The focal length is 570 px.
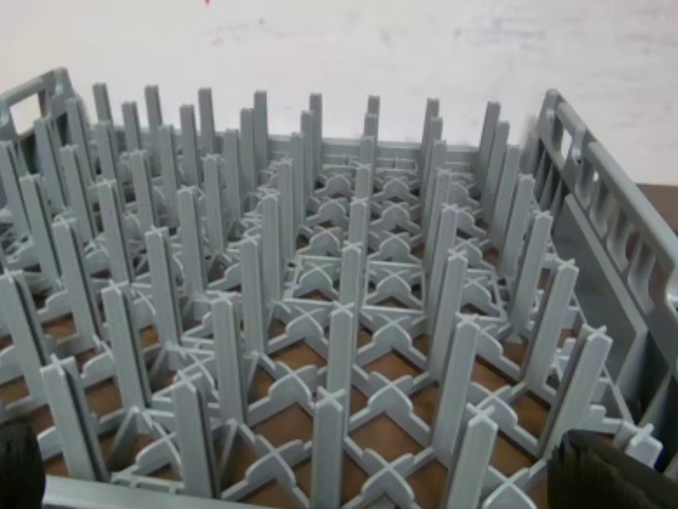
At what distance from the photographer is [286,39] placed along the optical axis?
0.555m

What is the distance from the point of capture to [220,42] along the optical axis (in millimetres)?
561

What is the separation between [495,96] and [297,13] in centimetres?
21.0

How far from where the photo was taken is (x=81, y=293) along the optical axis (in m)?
0.337

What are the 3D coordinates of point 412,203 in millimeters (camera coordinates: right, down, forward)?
(66, -47, 525)

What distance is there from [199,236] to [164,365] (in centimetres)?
8.7

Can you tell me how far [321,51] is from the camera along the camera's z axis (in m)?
0.558

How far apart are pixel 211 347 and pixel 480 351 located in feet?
0.530

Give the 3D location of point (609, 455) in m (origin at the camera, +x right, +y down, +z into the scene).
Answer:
(0.039, 0.029, 0.084)

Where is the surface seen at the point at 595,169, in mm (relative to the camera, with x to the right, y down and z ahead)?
(171, -57, 391)

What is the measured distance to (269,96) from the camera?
1.917ft

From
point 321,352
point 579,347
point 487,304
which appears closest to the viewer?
point 579,347

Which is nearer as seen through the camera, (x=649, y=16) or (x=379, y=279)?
(x=379, y=279)

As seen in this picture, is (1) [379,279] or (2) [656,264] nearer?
(2) [656,264]

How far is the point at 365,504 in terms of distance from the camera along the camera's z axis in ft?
0.846

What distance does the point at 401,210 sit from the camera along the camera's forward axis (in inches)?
19.09

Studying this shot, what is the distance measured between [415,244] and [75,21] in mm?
415

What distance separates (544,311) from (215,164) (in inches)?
9.47

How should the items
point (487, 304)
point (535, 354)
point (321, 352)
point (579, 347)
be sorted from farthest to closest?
point (487, 304), point (321, 352), point (535, 354), point (579, 347)

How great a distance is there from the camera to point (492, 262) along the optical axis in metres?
0.452

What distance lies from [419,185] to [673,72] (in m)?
0.257

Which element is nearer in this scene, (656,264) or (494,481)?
(494,481)

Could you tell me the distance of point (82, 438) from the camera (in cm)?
22.6
